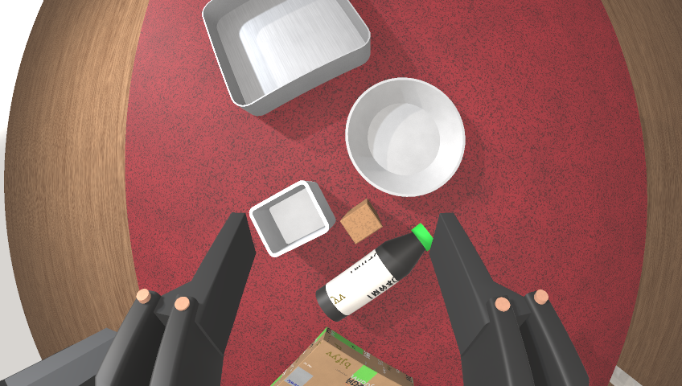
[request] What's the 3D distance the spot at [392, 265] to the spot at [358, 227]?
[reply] roughly 8 cm
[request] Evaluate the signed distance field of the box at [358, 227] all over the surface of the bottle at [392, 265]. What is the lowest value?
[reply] roughly 3 cm
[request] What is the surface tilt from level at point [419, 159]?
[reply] roughly 0°
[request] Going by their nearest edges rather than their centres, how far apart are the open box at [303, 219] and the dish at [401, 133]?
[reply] roughly 5 cm
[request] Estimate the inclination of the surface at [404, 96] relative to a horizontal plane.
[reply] roughly 45°
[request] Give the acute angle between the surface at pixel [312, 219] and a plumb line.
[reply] roughly 90°
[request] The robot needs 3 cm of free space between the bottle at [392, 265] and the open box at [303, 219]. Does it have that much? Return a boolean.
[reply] true
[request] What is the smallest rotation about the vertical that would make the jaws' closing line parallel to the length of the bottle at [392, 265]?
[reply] roughly 38°
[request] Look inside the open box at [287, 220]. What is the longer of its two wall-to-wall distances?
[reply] roughly 6 cm
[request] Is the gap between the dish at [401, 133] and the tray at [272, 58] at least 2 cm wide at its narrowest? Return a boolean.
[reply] true
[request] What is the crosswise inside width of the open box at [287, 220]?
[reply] roughly 5 cm
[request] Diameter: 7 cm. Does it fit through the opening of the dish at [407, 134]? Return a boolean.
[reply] true
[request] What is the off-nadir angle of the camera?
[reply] roughly 6°
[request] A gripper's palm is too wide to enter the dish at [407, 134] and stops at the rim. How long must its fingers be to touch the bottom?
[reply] roughly 2 cm
